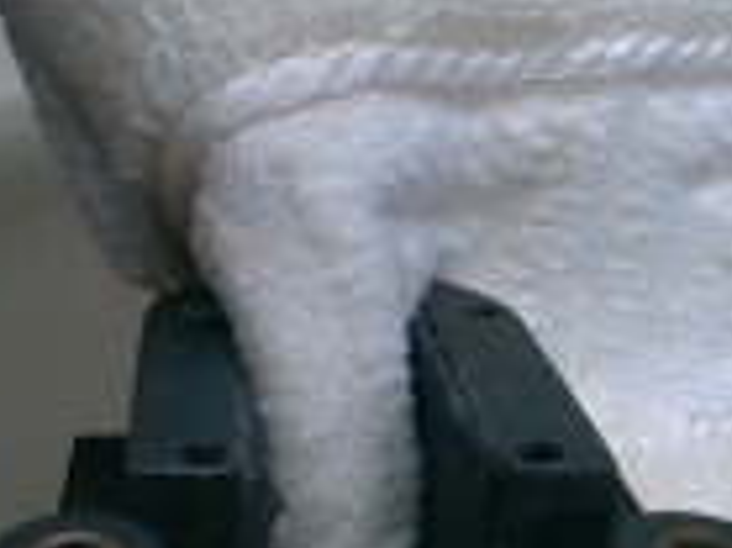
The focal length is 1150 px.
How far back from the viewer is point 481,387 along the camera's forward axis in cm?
8.8

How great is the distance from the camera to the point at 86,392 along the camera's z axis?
21.0 centimetres

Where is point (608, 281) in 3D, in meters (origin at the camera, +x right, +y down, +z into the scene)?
(0.025, 0.001, 0.126)

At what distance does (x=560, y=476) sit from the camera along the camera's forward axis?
78 mm

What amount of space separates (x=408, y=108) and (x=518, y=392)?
33mm

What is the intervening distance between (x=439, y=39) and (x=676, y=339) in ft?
0.14

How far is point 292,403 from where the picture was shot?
91 millimetres

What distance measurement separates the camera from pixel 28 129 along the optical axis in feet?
0.80

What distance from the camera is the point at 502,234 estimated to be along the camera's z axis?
12.0 cm

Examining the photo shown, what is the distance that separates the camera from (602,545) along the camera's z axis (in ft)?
0.26

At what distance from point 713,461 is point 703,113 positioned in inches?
1.60

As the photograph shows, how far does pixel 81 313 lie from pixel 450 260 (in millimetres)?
125

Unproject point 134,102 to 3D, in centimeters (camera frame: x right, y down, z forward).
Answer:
(-2.0, -1.5, 9.9)

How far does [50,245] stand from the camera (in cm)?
22.8

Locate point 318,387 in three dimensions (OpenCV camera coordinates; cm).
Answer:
(-0.4, 0.9, 9.2)

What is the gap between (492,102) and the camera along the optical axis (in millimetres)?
120
